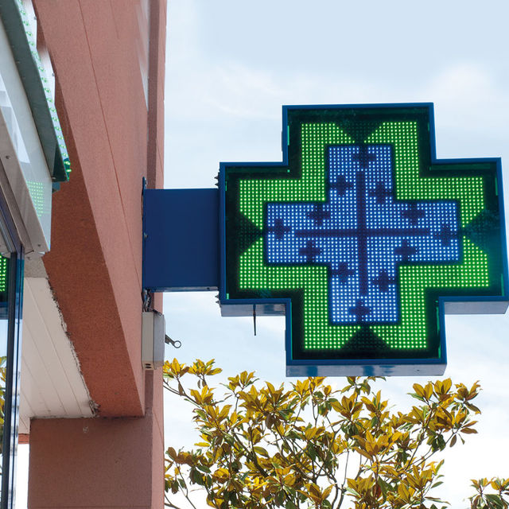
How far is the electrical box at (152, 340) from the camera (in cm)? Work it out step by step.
Opposite edges: (153, 310), (153, 369)
True span: about 29.8 cm
Span in the image = 369 - 310 = 59 px
Focal length: about 1000 px
Distance = focal length * true span / span in the image = 1000 * 29.8 / 59 = 505.1 cm
